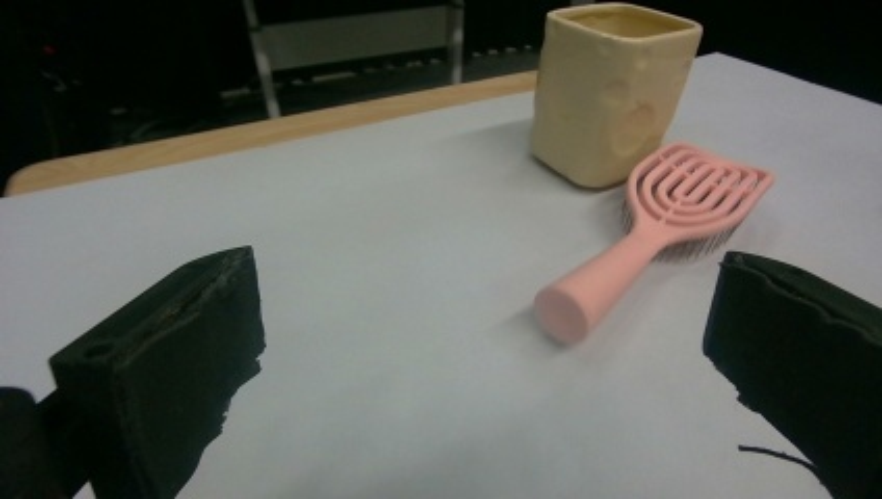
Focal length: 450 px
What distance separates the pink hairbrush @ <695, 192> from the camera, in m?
0.288 metres
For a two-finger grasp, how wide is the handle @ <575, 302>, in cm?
2.5 centimetres
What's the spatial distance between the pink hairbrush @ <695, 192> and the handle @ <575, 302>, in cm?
14.2 centimetres
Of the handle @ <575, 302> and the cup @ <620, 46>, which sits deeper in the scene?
The cup
